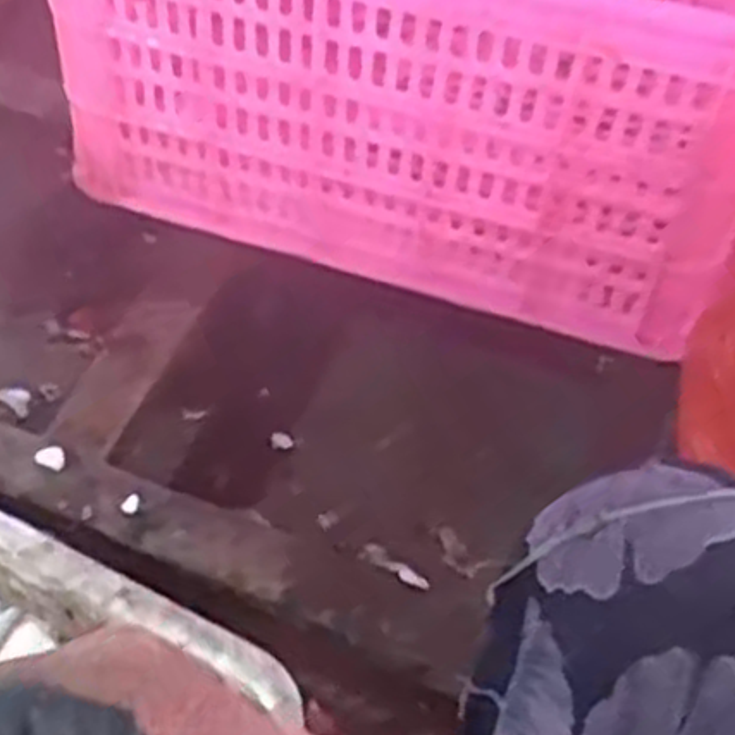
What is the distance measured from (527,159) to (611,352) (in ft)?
0.521

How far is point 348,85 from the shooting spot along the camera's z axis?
2.632 feet

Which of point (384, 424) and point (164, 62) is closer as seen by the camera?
point (164, 62)

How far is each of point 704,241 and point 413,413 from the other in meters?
0.251

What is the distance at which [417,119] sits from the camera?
80.4 cm

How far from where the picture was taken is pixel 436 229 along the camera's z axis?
88.1cm

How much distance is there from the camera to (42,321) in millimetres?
1033

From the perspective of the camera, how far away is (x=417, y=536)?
96.4 centimetres

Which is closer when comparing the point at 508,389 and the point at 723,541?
the point at 723,541

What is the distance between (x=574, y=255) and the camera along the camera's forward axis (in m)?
0.853

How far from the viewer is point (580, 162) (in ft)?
2.622

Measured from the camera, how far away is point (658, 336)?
34.68 inches

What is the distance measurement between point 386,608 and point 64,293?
44.0 centimetres

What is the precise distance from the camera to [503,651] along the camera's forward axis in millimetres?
454

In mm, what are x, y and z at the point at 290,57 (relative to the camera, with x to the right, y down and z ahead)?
(-50, -200, 797)

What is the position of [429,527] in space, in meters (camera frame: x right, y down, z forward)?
(0.046, 0.122, 0.963)

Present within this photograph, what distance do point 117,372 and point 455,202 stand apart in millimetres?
262

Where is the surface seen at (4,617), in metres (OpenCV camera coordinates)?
(-0.196, 0.135, 0.663)

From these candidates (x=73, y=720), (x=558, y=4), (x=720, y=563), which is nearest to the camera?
(x=73, y=720)

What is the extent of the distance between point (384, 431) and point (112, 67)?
338mm

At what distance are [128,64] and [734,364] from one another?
0.441 m

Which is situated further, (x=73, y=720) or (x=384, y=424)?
(x=384, y=424)

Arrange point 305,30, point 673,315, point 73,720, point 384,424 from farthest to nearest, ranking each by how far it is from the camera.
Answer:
point 384,424
point 673,315
point 305,30
point 73,720
